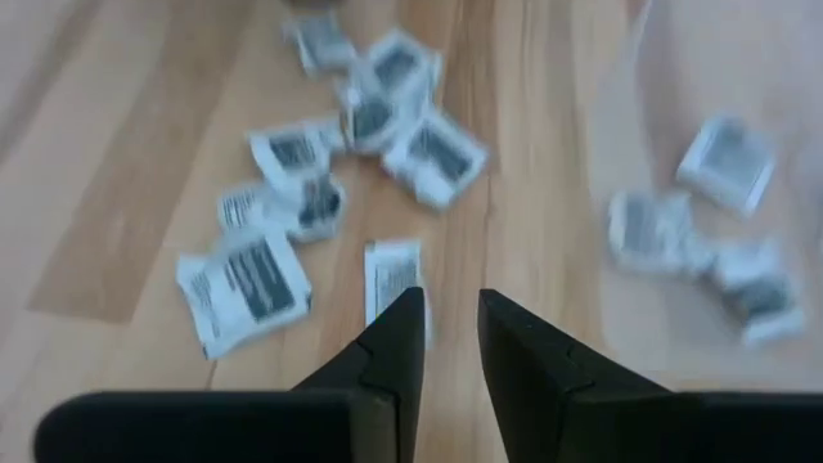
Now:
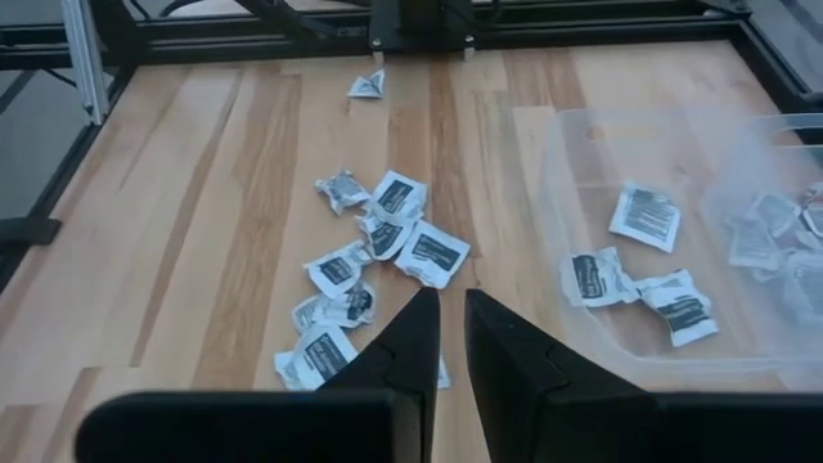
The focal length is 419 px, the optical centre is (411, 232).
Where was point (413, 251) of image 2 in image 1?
[409, 146]
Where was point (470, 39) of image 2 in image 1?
out of view
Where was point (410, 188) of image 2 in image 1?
[418, 60]
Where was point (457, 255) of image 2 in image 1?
[469, 163]
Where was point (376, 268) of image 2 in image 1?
[351, 159]
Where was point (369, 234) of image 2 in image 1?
[350, 111]
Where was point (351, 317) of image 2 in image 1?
[305, 222]
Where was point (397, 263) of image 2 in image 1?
[384, 158]
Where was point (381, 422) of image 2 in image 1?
on the gripper
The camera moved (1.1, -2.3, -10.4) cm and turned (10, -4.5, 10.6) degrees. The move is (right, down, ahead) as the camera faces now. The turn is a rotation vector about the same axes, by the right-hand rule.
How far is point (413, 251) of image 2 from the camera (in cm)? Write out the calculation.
Same point in image 1: (409, 146)
Lens distortion: small
With the camera's turn undone = (409, 146) rotated by (-10, 4.5, -10.6) degrees = (433, 219)
Parallax in y = 219 − 251 = -32 px
Pixels from centre = 219 − 232 = -13 px
Depth = (focal length × move down − pixels from centre × move ahead) / parallax = (419 × (-2.3) − (-13) × (-10.4)) / (-32) = (-963.7 − 135.2) / (-32) = -1098.9 / (-32) = 34.3 cm
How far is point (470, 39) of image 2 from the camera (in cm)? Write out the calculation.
Same point in image 1: out of view, so can't triangulate
Depth by eye ≈ 48.6 cm
